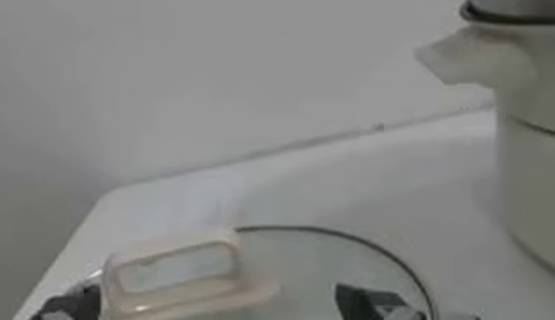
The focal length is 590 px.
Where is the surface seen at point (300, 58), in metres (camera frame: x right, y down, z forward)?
(0.023, -0.111, 0.650)

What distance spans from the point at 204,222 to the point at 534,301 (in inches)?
11.03

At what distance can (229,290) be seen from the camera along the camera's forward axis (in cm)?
34.6

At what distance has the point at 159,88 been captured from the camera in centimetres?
65.4

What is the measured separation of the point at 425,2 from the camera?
0.634m

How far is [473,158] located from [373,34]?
0.583 feet

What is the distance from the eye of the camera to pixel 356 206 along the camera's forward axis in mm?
502

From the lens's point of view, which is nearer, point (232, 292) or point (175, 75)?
point (232, 292)

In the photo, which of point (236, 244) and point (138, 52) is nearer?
point (236, 244)

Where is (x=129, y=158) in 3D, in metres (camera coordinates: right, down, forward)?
(-0.177, -0.002, 0.681)

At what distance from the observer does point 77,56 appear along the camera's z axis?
2.095 feet

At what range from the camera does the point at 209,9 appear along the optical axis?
0.628 metres

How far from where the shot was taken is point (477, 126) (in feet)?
2.041

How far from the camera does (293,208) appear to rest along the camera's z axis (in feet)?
1.715

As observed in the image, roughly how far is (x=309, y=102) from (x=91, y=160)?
26.4 centimetres

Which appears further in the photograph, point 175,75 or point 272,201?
point 175,75

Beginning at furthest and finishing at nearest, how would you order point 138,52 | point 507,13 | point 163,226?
1. point 138,52
2. point 163,226
3. point 507,13

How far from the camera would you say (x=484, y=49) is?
0.323 m

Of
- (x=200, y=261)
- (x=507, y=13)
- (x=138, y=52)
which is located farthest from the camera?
(x=138, y=52)

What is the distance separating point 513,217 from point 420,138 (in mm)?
248

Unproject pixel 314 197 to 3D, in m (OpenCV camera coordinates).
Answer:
(0.031, 0.033, 0.535)

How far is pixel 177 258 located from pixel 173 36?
0.340 metres
